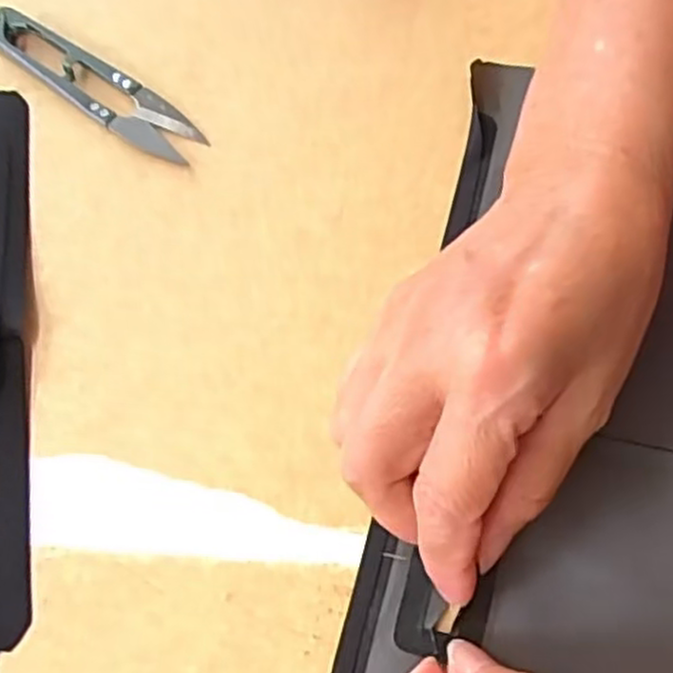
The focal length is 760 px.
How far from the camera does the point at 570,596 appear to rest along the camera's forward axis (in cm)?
24.6

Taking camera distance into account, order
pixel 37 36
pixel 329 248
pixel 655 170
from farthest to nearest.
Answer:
pixel 37 36, pixel 329 248, pixel 655 170

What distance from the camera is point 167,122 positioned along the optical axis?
0.31m

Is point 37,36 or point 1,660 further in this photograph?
point 37,36

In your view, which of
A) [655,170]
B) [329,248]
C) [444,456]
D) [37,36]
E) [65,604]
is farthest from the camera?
[37,36]

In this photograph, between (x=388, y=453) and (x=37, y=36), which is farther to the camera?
(x=37, y=36)

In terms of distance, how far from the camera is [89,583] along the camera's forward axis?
0.25m

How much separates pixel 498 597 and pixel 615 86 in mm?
166

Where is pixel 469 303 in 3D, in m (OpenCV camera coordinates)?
(0.036, -0.009, 0.206)

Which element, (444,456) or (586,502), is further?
(586,502)

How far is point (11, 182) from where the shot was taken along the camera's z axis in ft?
1.01

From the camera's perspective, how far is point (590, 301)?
0.21m

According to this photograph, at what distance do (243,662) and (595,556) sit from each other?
12.2 cm

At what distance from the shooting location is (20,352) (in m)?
0.28

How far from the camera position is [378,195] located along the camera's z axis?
0.30 meters

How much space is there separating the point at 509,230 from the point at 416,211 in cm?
7.6

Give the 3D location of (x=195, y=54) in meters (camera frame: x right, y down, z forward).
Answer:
(-0.058, -0.117, 0.324)

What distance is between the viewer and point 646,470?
25.4 centimetres

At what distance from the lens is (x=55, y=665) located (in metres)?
0.24

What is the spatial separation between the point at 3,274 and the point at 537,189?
0.646 feet

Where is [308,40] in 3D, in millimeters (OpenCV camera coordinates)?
(-12, -124, 325)

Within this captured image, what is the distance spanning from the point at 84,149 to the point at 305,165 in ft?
0.29

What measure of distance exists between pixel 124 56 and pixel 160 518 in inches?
7.49
